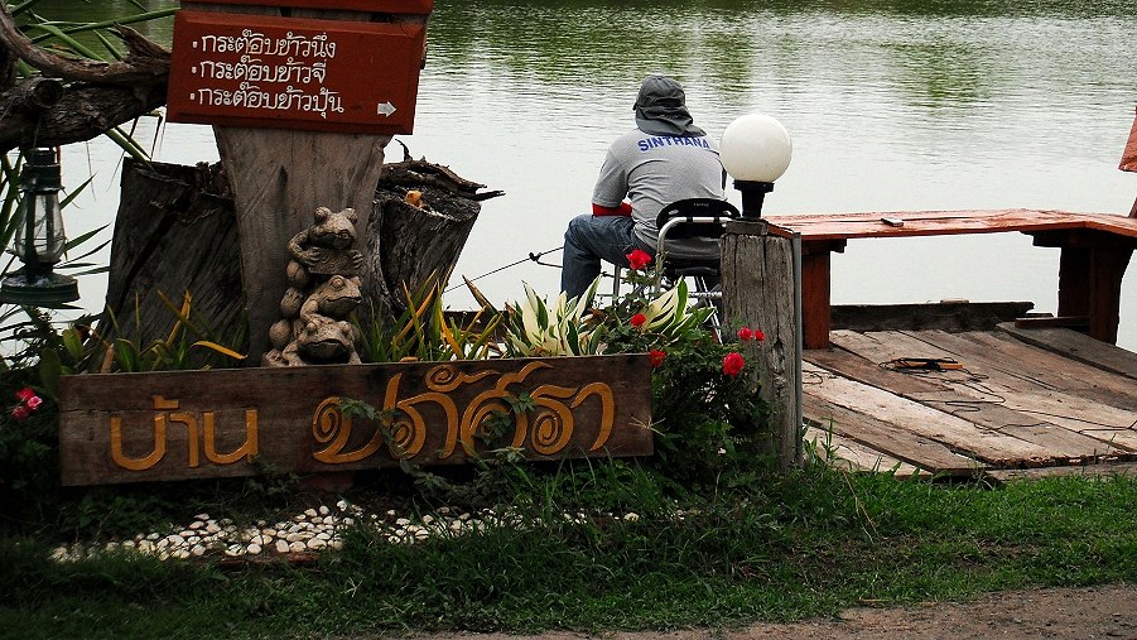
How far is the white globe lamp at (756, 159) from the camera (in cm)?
543.0
